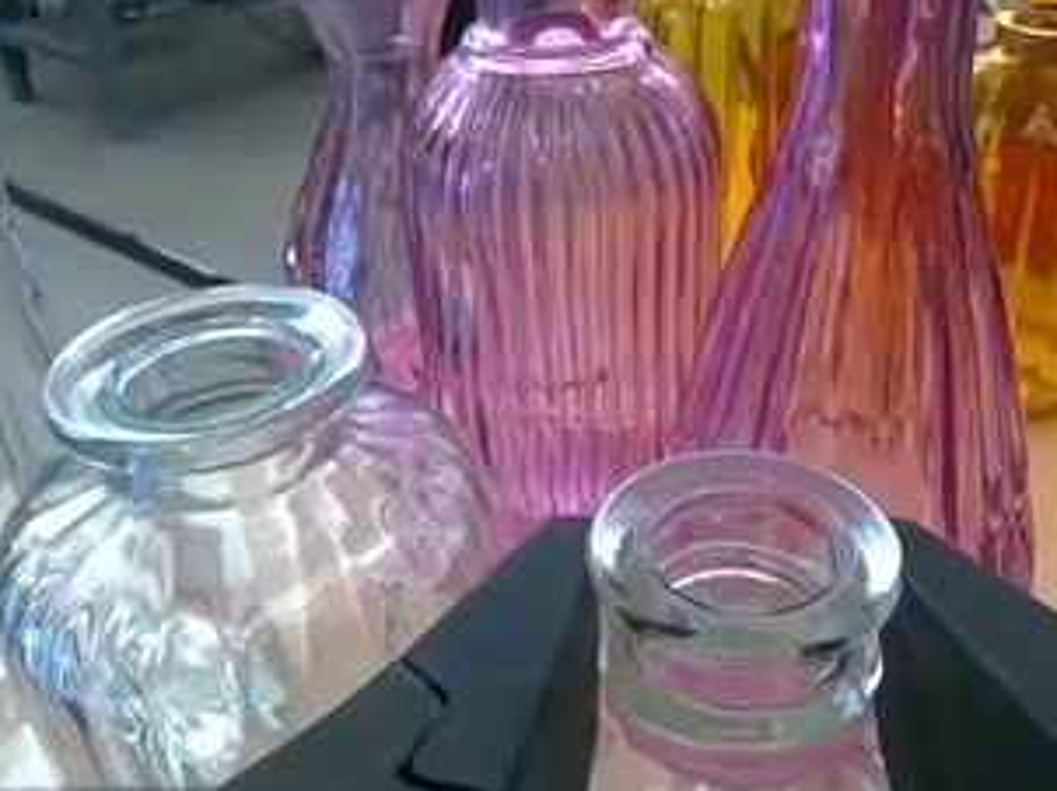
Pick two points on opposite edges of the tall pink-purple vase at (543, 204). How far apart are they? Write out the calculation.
Physical span ≈ 5.5 cm
Endpoints: (411, 204), (719, 204)
Apparent span = 719 - 411 = 308 px
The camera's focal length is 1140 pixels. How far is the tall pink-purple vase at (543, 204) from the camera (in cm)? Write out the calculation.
Distance from the camera = focal length × physical span / apparent span = 1140 × 5.5 / 308 = 20.4 cm
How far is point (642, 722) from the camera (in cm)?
11.8
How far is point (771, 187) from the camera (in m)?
0.165
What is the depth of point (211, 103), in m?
3.532
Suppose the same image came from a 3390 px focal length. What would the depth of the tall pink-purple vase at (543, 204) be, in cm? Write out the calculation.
Distance from the camera = focal length × physical span / apparent span = 3390 × 5.5 / 308 = 60.5 cm
